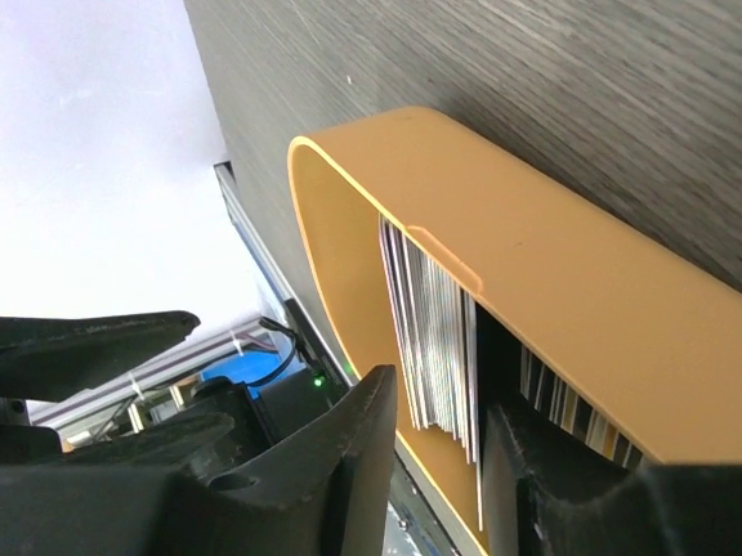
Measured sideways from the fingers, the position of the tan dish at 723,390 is 1.6 in to the right.
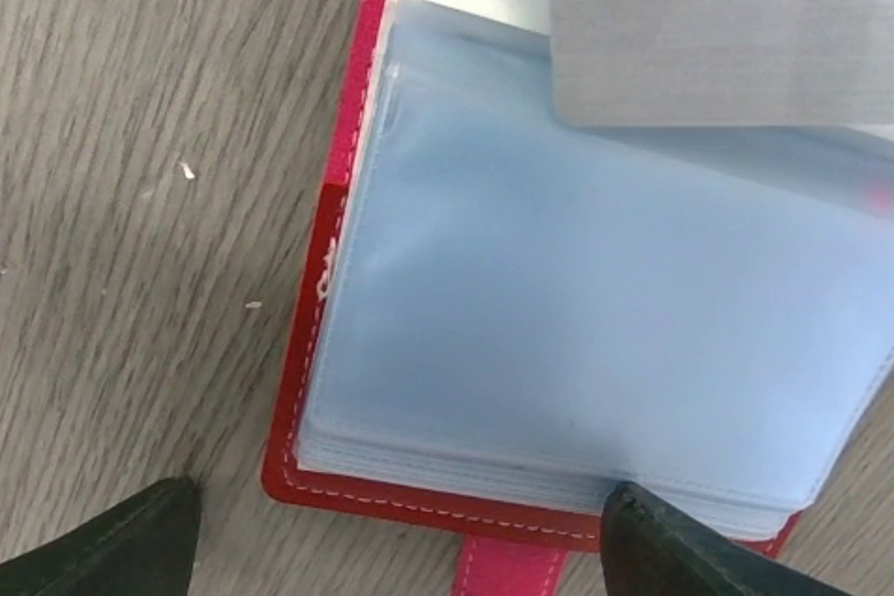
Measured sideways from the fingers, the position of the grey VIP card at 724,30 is 1.7 in to the right.
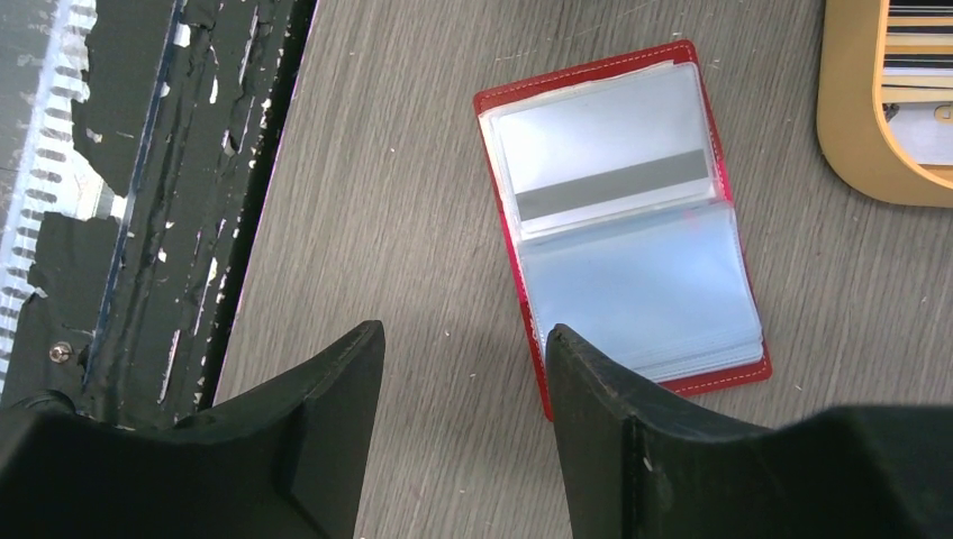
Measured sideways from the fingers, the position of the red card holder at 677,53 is 3.8 in to the right.
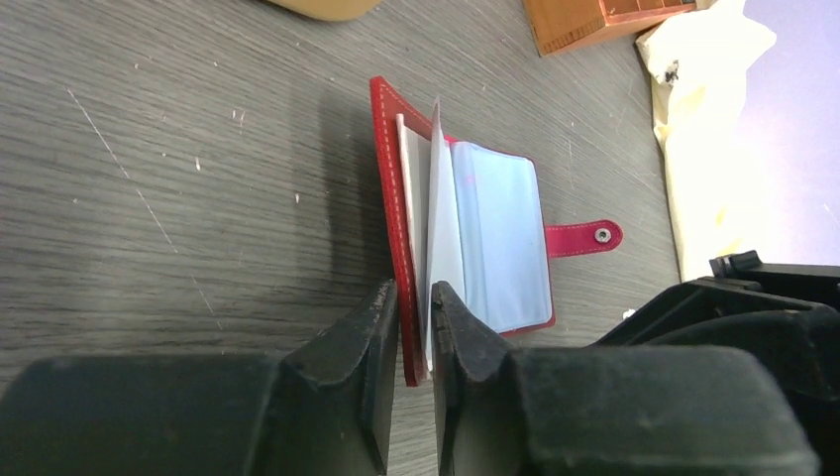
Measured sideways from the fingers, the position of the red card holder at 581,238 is 4.1 in to the right.
